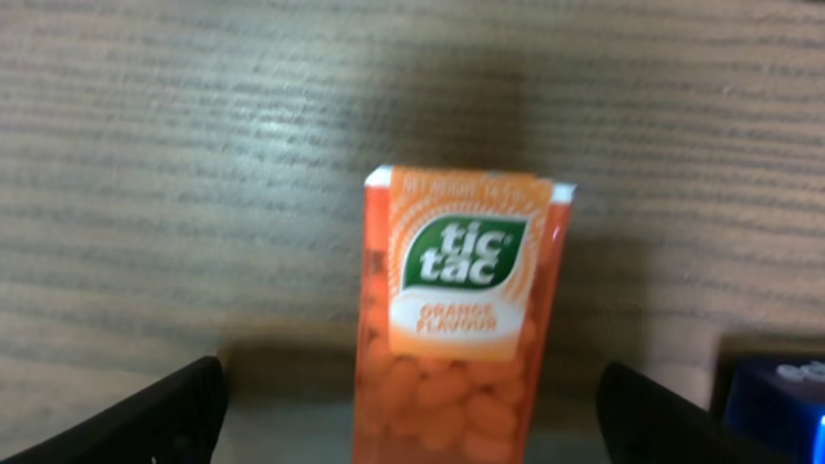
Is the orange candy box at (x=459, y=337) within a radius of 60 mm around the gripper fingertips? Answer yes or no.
Yes
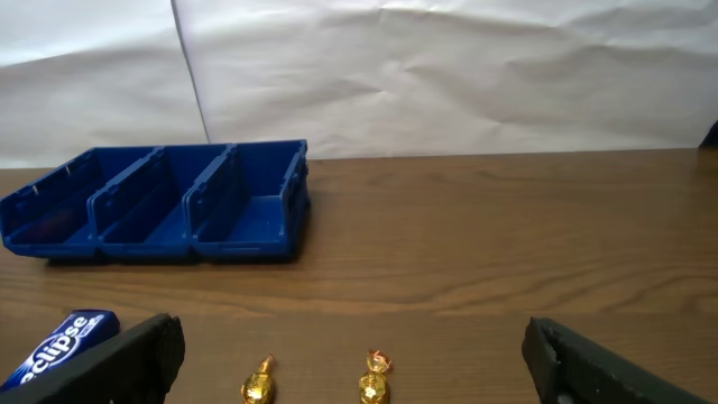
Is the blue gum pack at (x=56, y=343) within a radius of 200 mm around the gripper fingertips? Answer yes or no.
No
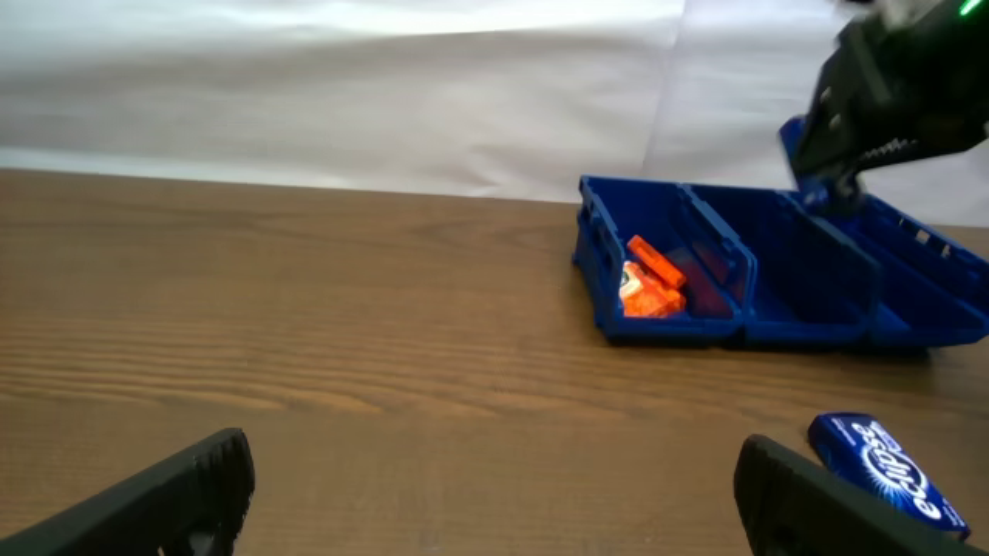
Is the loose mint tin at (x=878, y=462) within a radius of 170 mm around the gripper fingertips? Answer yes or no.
No
